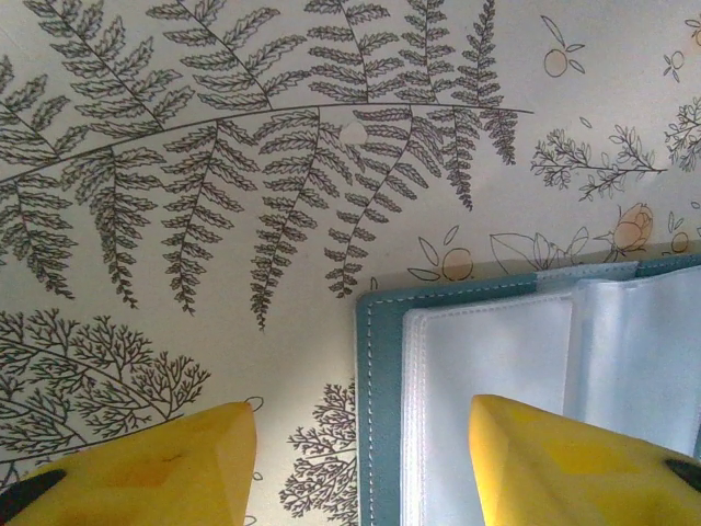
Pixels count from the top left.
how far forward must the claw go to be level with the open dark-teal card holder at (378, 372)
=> 26 millimetres
